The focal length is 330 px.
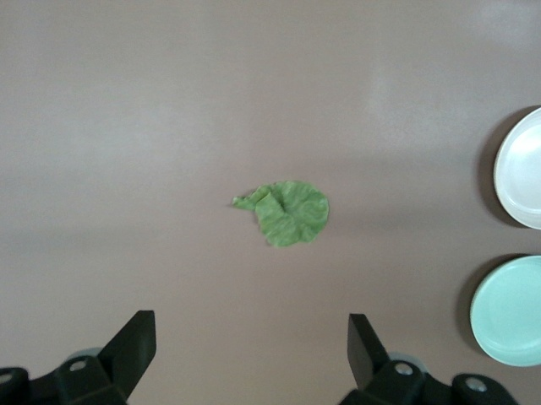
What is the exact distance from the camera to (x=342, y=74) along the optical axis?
493mm

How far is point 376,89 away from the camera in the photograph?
49.9cm

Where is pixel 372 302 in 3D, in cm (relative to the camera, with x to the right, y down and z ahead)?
(16.9, 16.5, 55.7)

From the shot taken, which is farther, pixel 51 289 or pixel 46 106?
pixel 51 289

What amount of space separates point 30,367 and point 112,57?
53.2cm

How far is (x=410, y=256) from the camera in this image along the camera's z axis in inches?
21.49

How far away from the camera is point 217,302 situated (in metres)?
0.547

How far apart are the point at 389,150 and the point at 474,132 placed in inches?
5.49

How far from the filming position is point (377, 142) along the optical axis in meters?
0.512

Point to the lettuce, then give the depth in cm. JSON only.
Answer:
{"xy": [287, 213], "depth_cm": 51.6}

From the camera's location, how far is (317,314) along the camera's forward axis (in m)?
0.557

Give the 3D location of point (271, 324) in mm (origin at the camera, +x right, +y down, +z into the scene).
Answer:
(-2, 202, 557)

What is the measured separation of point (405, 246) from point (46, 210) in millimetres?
580

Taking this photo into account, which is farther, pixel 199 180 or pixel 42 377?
pixel 199 180

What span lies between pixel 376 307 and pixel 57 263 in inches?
21.05

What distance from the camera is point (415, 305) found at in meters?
0.561

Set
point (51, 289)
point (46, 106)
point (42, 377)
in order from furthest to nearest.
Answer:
1. point (51, 289)
2. point (46, 106)
3. point (42, 377)

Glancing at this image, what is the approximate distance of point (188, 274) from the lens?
1.763ft
